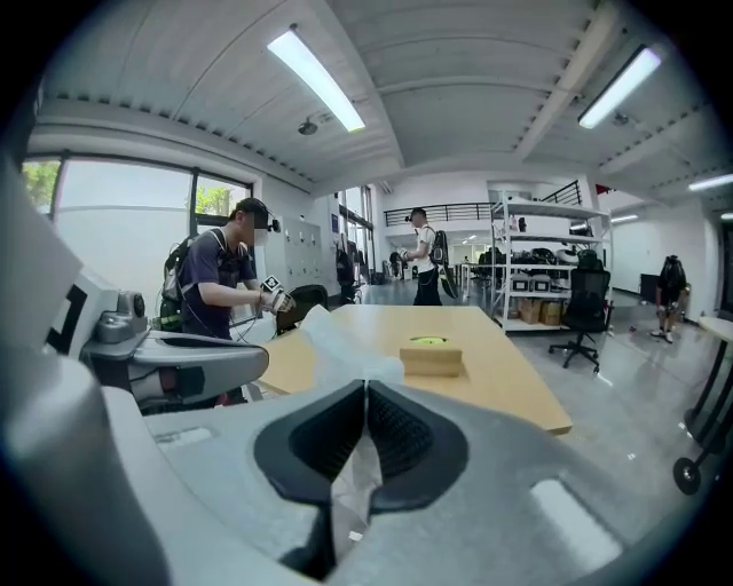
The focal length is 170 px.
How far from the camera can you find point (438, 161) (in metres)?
2.22

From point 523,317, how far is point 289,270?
3317 mm

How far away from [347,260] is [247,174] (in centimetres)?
220.3

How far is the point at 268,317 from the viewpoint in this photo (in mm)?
2434

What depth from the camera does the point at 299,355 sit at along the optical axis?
1.939 feet

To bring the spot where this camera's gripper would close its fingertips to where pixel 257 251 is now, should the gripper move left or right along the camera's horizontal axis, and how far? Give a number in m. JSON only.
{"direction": "left", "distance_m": 1.624}

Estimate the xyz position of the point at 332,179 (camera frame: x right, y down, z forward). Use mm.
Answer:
(-672, -2112, 2808)

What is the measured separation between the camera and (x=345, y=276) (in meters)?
3.44

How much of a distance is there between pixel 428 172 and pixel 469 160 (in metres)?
0.67

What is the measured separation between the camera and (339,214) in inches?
161.98

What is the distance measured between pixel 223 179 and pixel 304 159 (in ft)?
3.95

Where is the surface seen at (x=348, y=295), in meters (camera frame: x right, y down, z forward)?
(-0.432, 0.044, 3.610)

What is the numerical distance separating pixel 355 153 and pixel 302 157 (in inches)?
31.37

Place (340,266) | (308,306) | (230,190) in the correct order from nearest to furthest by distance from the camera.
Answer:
(308,306)
(230,190)
(340,266)

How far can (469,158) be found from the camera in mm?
2056

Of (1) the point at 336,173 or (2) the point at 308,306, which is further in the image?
(1) the point at 336,173

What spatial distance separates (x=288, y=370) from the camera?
497mm

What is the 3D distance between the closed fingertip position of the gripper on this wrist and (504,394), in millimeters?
425

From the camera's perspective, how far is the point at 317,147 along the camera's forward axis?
6.333ft

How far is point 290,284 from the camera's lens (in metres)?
2.16

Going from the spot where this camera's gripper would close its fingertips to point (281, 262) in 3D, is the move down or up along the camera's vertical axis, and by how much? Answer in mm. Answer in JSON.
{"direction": "up", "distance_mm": 460}

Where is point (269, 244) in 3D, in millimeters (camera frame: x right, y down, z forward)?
(-1354, -674, 2119)

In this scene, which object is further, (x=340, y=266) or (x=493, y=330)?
(x=340, y=266)

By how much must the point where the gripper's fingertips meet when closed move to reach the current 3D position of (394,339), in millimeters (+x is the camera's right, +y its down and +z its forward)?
(113, 138, 599)

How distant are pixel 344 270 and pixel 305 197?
159.6cm

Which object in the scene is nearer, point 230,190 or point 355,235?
point 230,190

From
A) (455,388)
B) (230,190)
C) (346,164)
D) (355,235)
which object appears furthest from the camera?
(355,235)
